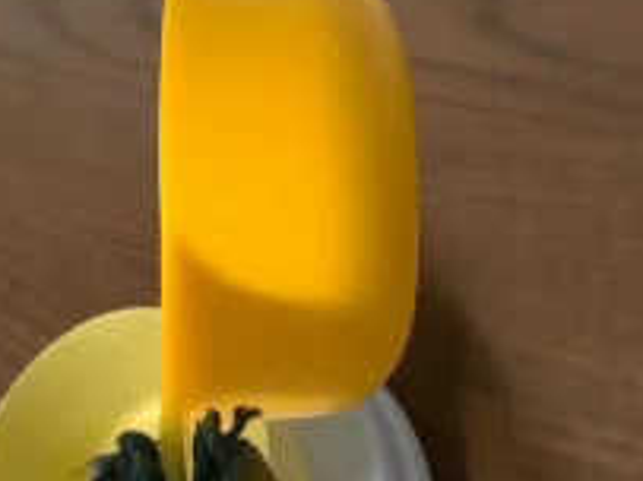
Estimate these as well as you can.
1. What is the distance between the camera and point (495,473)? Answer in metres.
Point (495,473) sits about 0.347 m away.
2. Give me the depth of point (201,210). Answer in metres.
0.099 m.
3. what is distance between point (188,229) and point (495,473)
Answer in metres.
approx 0.268 m
